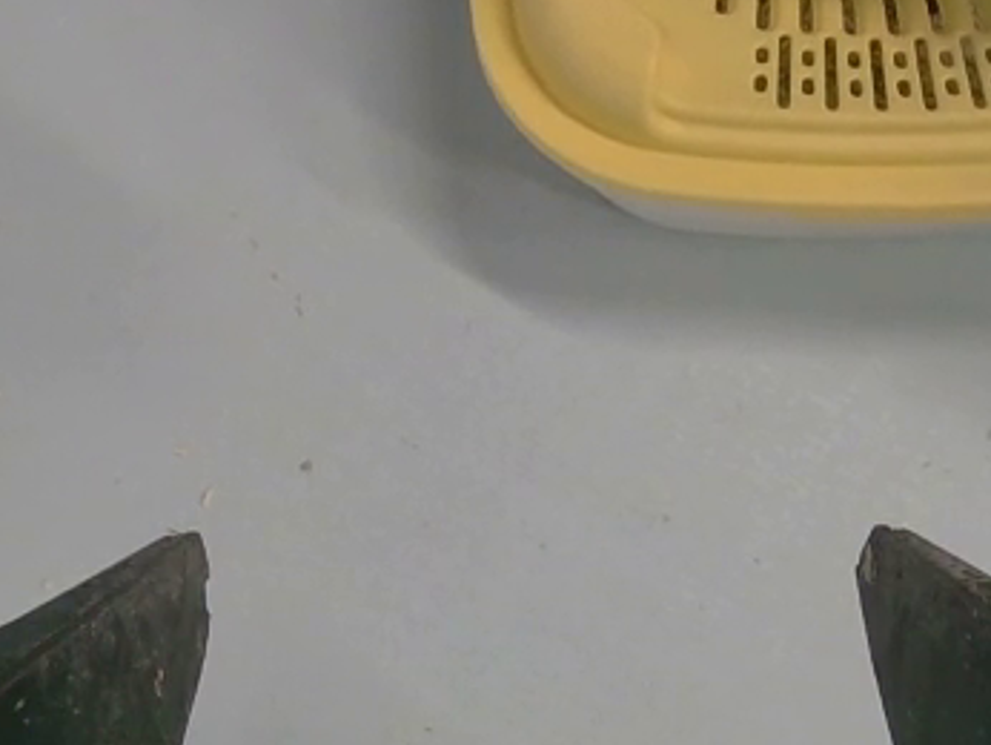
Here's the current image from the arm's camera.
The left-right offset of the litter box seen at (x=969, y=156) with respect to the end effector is 116mm right.
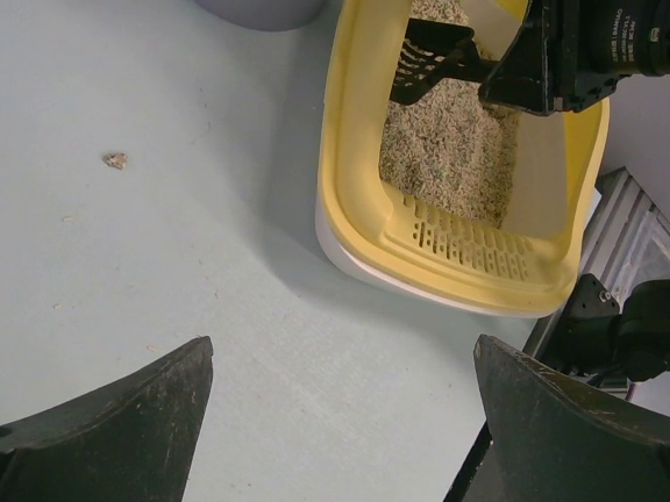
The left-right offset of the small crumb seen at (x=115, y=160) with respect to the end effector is 185mm left.
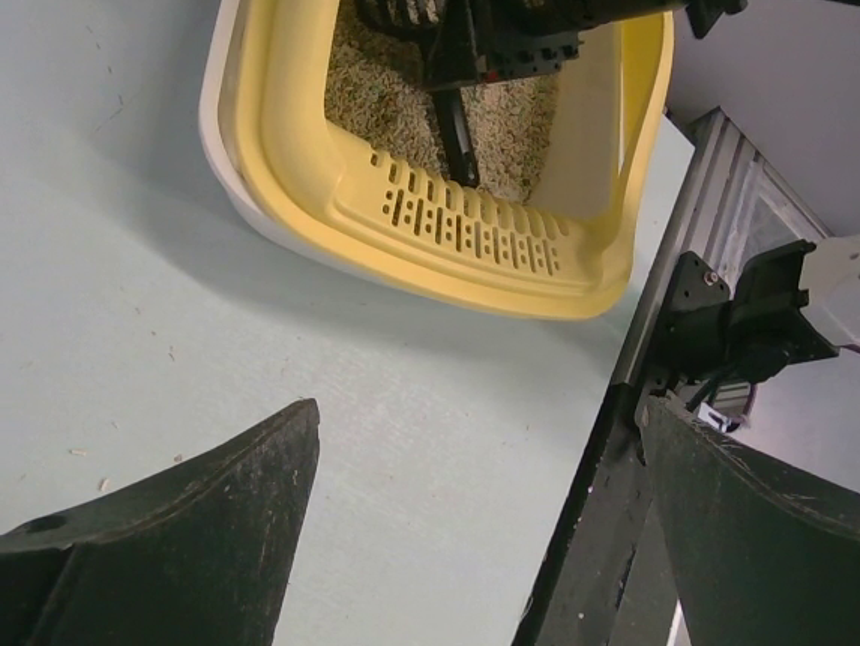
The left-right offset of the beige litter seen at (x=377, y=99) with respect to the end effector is 72mm left.
